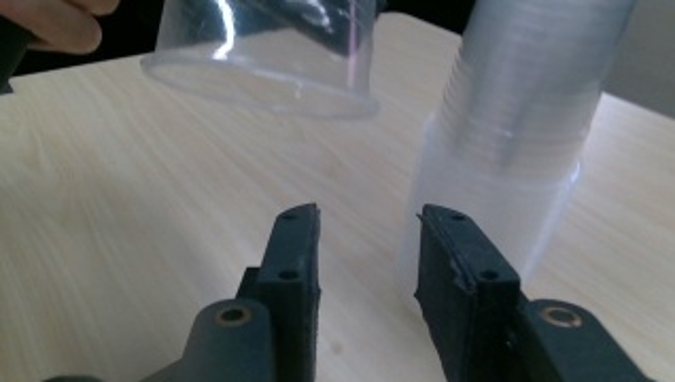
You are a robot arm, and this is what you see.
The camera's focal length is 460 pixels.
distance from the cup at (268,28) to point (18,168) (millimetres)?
291

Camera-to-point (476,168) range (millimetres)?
189

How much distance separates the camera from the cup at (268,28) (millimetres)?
116

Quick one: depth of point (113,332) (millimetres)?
218

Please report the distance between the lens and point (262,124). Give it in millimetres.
396

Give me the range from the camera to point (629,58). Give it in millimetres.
1331

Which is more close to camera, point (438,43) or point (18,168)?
point (18,168)

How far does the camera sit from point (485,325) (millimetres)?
76

